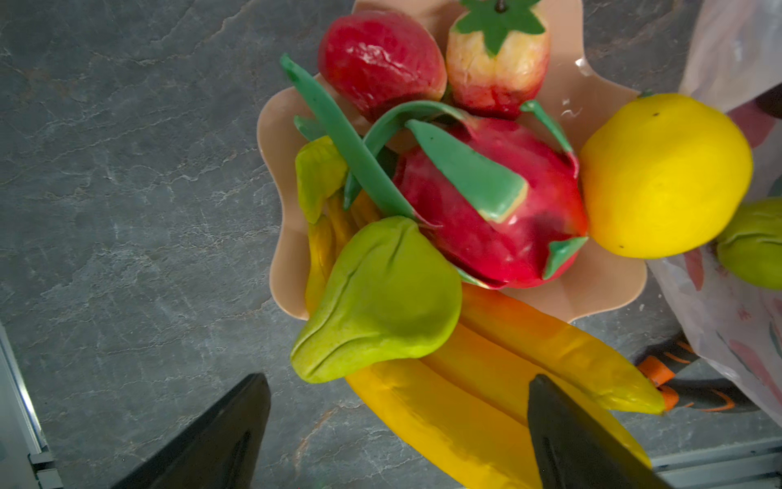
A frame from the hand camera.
The peach-coloured wavy plate at x=604, y=280 stays where it is. Does the red fruit at x=381, y=63 need to be moved left or right to reach it?
=> right
If the robot picked up the red fruit at x=381, y=63, would it need to carry it left or right to reach the lemon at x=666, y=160?
=> right
The red fruit at x=381, y=63 is the goal; which way does the peach-coloured wavy plate at x=604, y=280 move relative to the camera: farther or closer?
=> closer
Up or down: where is the lemon in the image relative to the peach-coloured wavy plate at x=604, y=280?
=> up
Image question: is the red fruit at x=381, y=63 up or down from the lemon?
=> up
